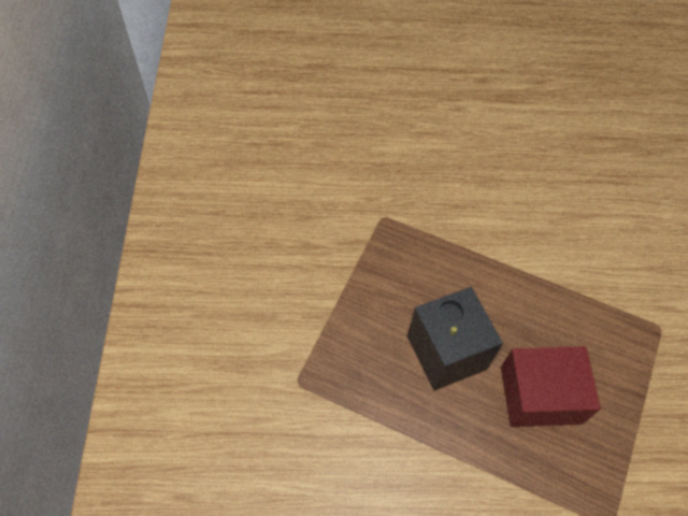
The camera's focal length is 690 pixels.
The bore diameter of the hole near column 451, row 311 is 25mm.
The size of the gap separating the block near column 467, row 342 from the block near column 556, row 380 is 14mm.
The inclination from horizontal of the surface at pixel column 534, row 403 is 0°.
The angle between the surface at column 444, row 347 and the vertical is 89°.
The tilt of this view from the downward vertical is 30°.
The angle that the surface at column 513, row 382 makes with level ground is 89°.
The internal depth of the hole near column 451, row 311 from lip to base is 9mm.
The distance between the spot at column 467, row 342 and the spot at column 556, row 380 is 99mm.
